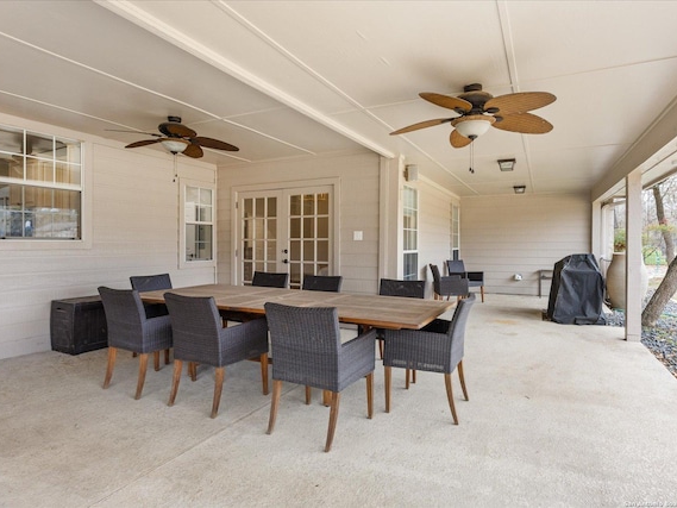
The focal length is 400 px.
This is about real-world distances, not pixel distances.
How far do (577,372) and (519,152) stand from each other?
2866 mm

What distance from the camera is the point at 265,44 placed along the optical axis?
247cm

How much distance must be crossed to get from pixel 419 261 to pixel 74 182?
489 cm

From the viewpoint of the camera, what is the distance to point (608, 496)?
1835 millimetres

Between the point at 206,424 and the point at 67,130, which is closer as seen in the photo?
the point at 206,424

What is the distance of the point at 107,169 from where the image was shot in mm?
4933

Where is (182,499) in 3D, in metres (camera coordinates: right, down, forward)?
(-0.72, 1.14, 1.85)

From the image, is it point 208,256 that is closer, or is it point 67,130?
point 67,130

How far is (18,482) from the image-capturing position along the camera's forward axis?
1991 mm

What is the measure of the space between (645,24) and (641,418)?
2468 millimetres

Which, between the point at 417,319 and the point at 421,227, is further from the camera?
the point at 421,227

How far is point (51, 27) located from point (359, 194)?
12.0 feet

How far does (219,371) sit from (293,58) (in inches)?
85.8

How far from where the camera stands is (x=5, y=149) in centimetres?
408

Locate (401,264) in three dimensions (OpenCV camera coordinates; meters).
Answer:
(0.85, 0.14, 5.31)

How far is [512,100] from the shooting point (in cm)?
250

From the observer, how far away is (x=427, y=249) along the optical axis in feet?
23.0

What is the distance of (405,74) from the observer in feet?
9.25

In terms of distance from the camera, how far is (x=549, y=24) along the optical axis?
2166mm

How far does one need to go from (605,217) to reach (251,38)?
882cm

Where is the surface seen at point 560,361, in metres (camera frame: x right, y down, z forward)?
(2.26, 1.08, 3.96)

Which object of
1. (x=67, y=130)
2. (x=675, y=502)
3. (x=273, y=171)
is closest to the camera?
(x=675, y=502)

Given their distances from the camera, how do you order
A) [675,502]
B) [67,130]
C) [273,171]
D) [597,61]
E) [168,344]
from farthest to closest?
1. [273,171]
2. [67,130]
3. [168,344]
4. [597,61]
5. [675,502]
